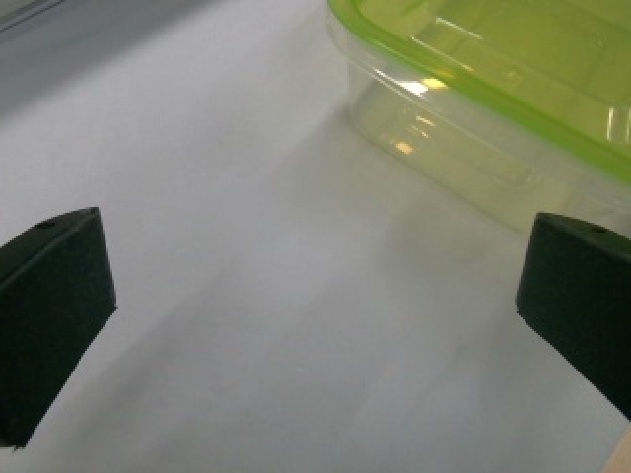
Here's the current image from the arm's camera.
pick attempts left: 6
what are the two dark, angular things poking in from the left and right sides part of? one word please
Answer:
gripper
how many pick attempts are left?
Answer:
there are 6 pick attempts left.
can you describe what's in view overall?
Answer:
a clear plastic container with a lime green lid sits on a pale, plain surface at the upper right. two dark gripper fingers poke in from the left and right edges, with nothing between them. soft shadows fall across the surface.
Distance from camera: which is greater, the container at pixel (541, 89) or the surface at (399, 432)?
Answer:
The container at pixel (541, 89)
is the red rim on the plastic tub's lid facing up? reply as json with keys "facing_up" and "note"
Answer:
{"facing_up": true, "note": "the rim is green, not red"}
